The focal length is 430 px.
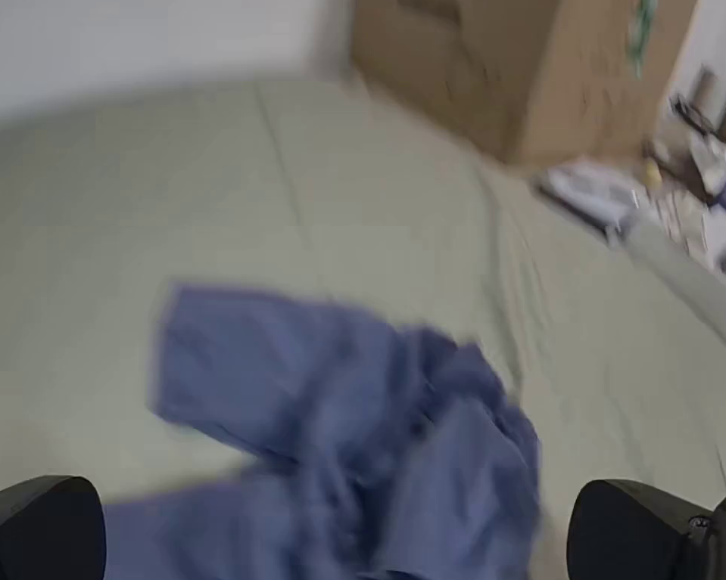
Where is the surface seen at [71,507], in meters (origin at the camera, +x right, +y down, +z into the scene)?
(-0.063, 0.049, 0.073)

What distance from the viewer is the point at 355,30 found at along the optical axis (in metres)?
0.96

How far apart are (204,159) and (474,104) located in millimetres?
482

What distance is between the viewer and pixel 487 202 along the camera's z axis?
24.37 inches

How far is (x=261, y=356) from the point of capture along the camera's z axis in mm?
369

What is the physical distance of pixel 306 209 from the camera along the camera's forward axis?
0.54 metres

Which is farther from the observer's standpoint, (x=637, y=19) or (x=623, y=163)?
(x=623, y=163)

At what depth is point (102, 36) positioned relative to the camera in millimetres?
690

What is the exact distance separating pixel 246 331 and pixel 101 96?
0.77m

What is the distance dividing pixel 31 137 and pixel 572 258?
96.0cm

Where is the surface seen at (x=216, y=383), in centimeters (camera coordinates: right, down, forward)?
(-12.4, 8.0, 34.7)

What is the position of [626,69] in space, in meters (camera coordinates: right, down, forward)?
(0.515, -0.419, 0.660)

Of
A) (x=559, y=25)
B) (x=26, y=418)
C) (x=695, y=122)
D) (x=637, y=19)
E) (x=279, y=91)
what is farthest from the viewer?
(x=695, y=122)

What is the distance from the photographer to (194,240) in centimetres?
47.1

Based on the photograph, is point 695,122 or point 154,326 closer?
point 154,326

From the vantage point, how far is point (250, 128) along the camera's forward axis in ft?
2.29

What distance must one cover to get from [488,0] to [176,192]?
1.953ft

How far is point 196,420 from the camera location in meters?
0.32

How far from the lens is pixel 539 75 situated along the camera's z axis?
1.913 ft

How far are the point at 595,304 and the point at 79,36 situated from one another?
1.05m

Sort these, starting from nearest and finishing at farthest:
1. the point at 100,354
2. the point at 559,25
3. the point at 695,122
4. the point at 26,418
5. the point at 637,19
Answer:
the point at 26,418, the point at 100,354, the point at 559,25, the point at 637,19, the point at 695,122

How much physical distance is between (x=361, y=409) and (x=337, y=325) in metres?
0.09

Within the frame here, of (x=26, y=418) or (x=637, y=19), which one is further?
(x=637, y=19)
